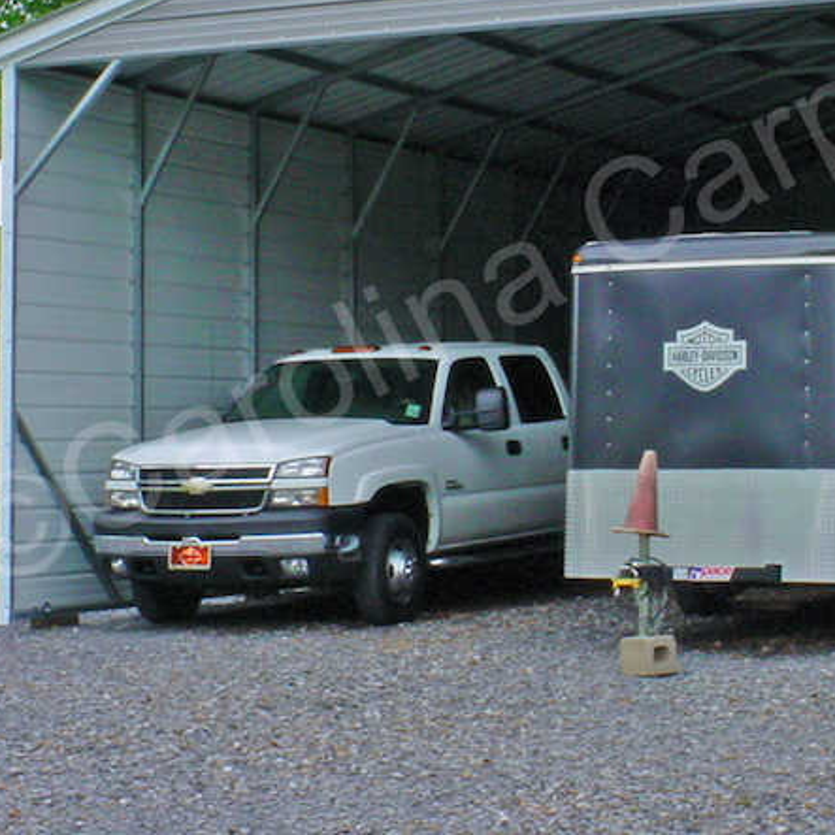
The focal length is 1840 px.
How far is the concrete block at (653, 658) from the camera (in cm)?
1034.4
